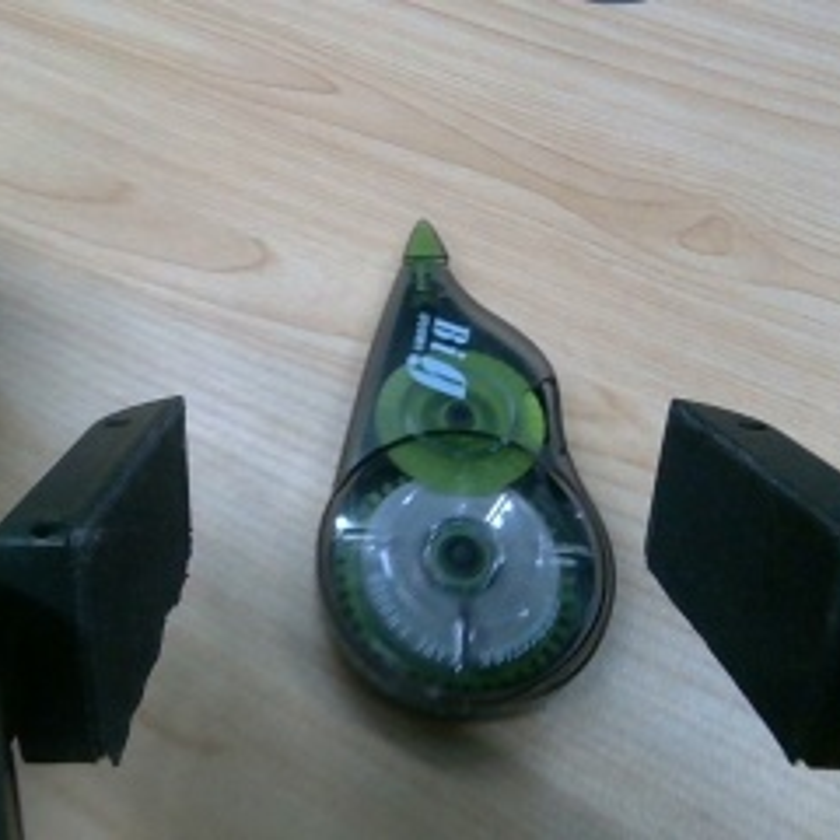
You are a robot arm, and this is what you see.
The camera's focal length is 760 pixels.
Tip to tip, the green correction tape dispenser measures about 7.6 cm.
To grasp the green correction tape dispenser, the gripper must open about 4.5 cm.
